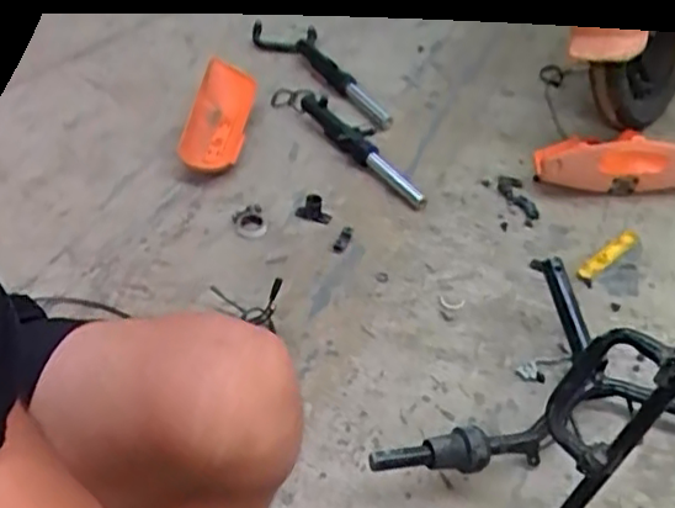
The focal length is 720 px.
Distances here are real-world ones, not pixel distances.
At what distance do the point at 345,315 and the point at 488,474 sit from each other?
278mm

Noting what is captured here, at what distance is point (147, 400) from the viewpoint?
38.9 cm

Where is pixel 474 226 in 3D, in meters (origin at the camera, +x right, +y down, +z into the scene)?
(0.201, -0.041, 1.057)

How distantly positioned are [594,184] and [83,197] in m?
0.79

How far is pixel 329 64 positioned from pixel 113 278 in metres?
0.56

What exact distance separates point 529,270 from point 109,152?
71.3 cm

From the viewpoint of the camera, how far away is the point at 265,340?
408 mm

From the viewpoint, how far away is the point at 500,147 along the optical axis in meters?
1.13

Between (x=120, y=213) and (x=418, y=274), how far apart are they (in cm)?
46.8

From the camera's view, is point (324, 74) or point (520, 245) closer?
point (520, 245)

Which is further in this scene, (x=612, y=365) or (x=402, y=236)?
(x=402, y=236)

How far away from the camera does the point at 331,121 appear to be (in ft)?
3.96

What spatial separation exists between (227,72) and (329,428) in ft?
2.42

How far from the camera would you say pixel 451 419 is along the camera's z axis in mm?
857

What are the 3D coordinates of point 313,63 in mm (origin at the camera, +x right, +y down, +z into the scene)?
(-45, -356, 1350)

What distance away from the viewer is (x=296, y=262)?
1.04m

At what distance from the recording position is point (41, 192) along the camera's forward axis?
1.19 meters

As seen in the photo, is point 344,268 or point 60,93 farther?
point 60,93

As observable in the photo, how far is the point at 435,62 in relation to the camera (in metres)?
1.29

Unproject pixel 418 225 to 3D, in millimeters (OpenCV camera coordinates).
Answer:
(119, -43, 1062)

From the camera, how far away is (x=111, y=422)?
0.39 metres

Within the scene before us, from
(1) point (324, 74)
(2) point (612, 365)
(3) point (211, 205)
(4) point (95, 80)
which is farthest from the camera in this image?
(4) point (95, 80)

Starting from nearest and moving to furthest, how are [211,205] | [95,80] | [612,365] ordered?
1. [612,365]
2. [211,205]
3. [95,80]
